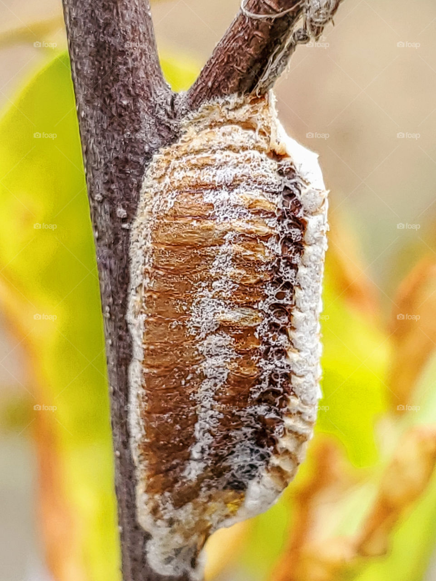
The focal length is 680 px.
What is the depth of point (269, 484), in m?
0.039
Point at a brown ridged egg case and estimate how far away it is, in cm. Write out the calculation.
Position in the image: (222, 324)
Endpoints: (191, 572), (247, 101)
Size in pixels = √((247 - 191)² + (572 - 101)²) = 474 px
True size ≈ 2.5 cm
Distance from the camera = focal length × true size / size in pixels = 680 × 2.5 / 474 = 3.6 cm
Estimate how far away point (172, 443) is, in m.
0.038
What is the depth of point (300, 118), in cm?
4.8
